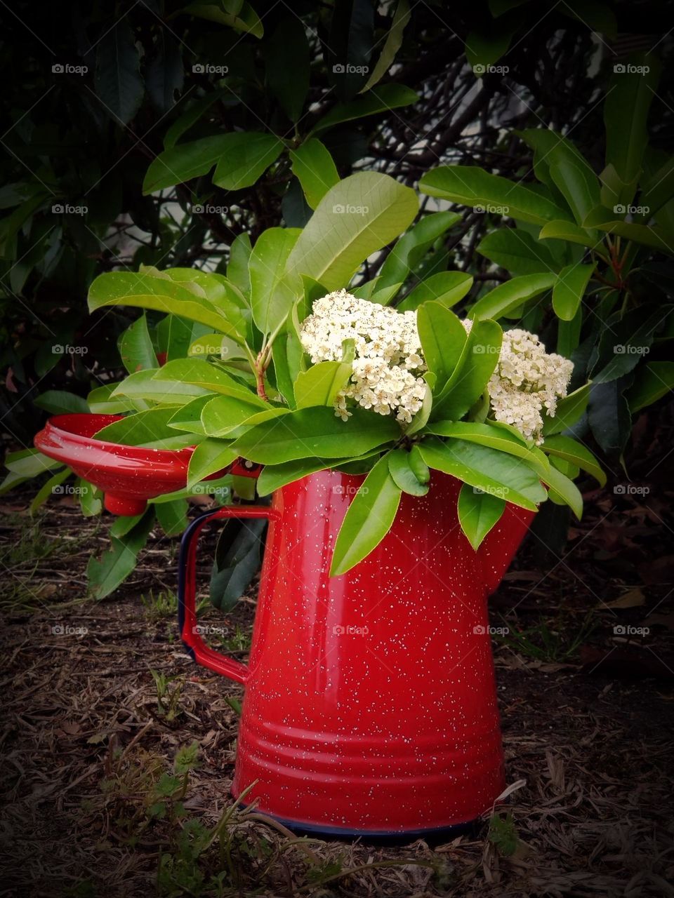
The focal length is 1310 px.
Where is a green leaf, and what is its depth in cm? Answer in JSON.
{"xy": [315, 436], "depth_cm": 59.4}
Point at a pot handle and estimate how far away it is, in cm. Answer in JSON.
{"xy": [191, 592], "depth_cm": 69.0}
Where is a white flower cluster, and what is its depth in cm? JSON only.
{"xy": [373, 353], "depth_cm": 58.8}
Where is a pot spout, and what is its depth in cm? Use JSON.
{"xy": [503, 544], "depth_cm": 65.7}
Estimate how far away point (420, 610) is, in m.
0.620
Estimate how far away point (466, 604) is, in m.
0.638
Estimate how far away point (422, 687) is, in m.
0.620
